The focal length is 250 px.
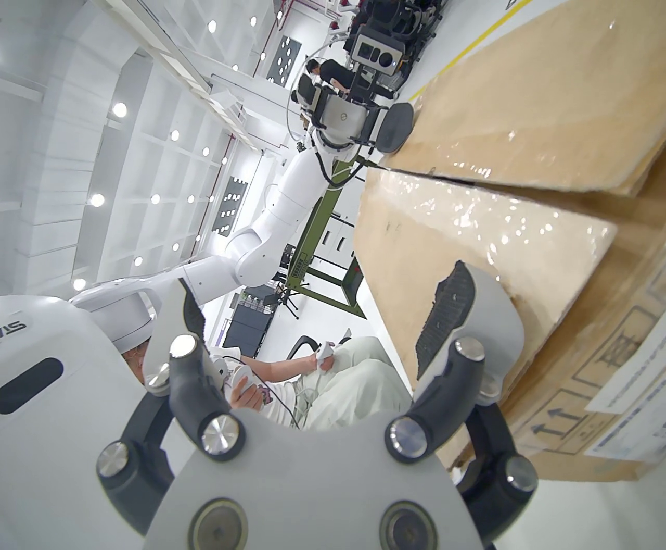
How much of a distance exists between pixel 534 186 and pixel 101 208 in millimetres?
5581

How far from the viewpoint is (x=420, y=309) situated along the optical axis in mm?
161

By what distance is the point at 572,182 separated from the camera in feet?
0.290

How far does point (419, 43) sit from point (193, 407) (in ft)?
15.587

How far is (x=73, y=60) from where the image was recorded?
2.912 m

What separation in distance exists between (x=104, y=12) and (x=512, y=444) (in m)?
5.520

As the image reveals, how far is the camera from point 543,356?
0.086 metres

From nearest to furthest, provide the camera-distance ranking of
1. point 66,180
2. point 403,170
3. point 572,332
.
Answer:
point 572,332, point 403,170, point 66,180

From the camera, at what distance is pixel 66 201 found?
11.629ft

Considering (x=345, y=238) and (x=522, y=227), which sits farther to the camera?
(x=345, y=238)

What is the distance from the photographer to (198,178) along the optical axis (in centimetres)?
593.1

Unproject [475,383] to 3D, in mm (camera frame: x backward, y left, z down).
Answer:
(-64, -41, 32)

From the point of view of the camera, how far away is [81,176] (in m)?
3.614

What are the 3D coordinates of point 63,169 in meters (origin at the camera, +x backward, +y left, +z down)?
(-3.341, 3.823, -1.389)

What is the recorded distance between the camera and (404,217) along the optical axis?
0.765 ft

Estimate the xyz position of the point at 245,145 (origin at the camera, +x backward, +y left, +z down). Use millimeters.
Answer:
(-6464, 2109, -3137)

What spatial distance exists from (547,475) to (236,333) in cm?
504.4

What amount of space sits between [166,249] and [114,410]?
6676 millimetres

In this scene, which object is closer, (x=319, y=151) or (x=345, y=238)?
(x=319, y=151)

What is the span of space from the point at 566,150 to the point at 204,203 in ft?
23.955

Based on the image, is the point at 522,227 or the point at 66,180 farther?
the point at 66,180

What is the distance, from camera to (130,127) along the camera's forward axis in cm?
386.0

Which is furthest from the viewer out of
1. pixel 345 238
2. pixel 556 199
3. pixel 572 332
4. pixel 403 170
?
pixel 345 238
